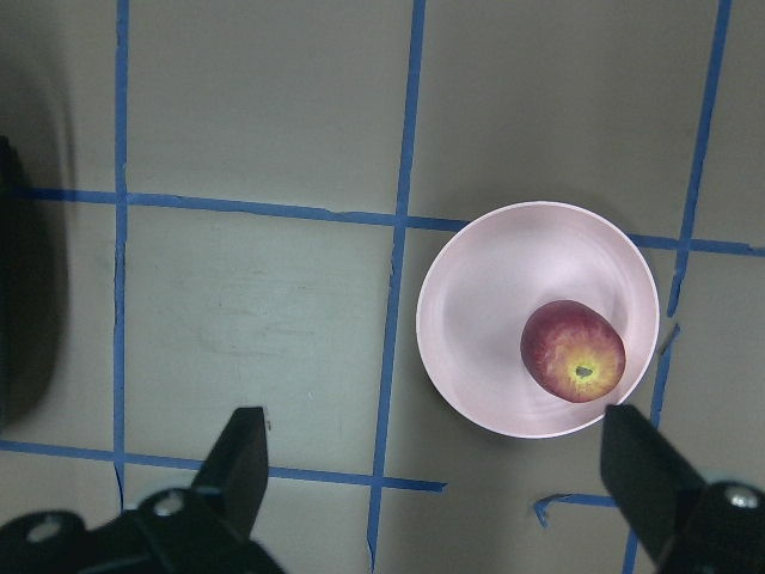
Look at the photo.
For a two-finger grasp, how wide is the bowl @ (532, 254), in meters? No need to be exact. 0.20
